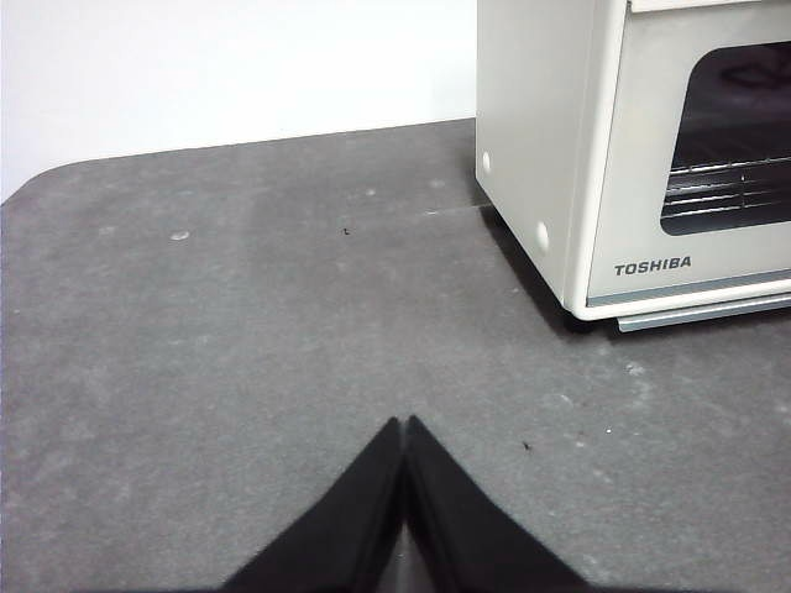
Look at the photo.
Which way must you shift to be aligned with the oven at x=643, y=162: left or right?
Looks like right.
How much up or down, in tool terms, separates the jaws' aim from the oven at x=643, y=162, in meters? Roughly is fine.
The oven at x=643, y=162 is 0.04 m up.
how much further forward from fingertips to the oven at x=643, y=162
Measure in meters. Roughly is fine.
0.15 m.
